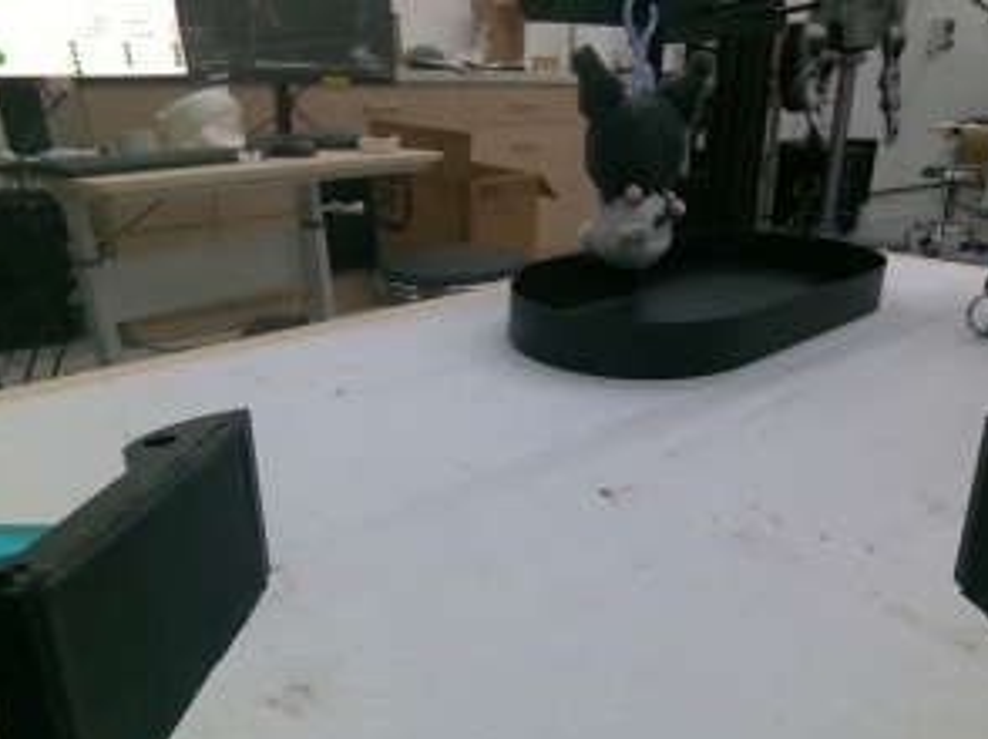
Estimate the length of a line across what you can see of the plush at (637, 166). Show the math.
Physical span ≈ 11.1 cm
Edges: (632, 267), (642, 89)
Span in the image = sqrt((642 - 632)^2 + (267 - 89)^2) = 178 px
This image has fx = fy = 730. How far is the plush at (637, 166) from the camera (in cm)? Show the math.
Depth = focal length * physical span / span in the image = 730 * 11.1 / 178 = 45.5 cm
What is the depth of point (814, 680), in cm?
17.9
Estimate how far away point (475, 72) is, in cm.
256.0
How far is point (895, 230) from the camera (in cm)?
380.1
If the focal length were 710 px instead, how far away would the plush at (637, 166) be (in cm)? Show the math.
Depth = focal length * physical span / span in the image = 710 * 11.1 / 178 = 44.3 cm
